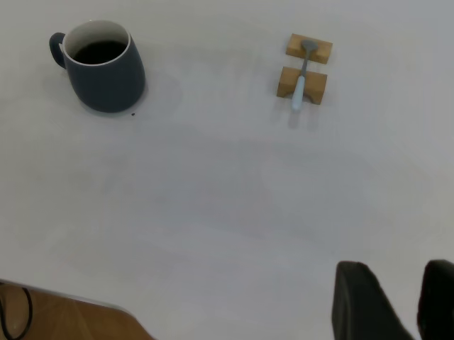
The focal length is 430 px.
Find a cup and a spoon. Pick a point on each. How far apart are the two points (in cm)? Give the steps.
Cup: at (107, 78), depth ≈ 51.0 cm
Spoon: at (300, 83), depth ≈ 54.9 cm
Difference across the image ≈ 23.4 cm
Depth difference = 54.9 − 51.0 = 3.9 cm
Total distance = √(difference across the image² + depth difference²) = √(23.4² + 3.9²) = 23.7 cm
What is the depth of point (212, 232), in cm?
48.8
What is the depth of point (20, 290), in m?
0.501
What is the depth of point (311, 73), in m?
0.566
